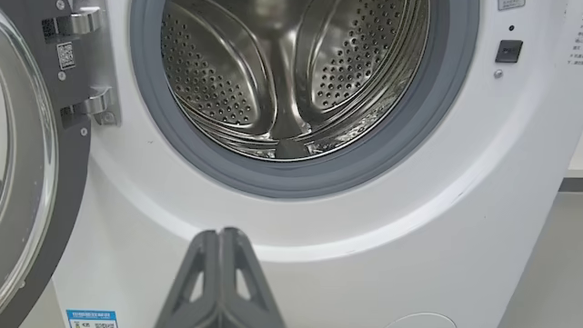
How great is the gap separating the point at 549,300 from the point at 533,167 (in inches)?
18.73

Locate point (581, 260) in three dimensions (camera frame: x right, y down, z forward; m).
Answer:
(0.601, 0.203, 0.988)

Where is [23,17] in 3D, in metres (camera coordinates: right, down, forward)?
(-0.206, -0.114, 0.332)

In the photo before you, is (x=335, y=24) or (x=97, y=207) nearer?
(x=97, y=207)

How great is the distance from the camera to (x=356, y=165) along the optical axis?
52.4 centimetres

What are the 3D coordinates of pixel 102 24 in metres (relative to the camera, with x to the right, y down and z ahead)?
(-0.184, -0.137, 0.430)

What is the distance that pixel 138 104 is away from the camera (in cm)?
46.7

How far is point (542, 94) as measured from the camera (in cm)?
48.9

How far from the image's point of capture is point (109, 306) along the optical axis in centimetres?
55.5

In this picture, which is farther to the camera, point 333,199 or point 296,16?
point 296,16

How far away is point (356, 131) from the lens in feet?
1.81

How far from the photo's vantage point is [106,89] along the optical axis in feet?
1.48

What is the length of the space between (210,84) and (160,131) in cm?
36.7

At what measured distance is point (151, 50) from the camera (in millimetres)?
447

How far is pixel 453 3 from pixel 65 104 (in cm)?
37.3

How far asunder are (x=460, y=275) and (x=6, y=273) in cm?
51.6

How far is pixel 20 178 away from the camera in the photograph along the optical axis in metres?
0.32

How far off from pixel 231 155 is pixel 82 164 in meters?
0.17

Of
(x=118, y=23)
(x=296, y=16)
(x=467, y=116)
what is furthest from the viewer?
(x=296, y=16)

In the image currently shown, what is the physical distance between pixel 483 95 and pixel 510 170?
3.51 inches

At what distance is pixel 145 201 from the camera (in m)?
0.51

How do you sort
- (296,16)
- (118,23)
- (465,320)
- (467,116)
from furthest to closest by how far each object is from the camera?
(296,16), (465,320), (467,116), (118,23)
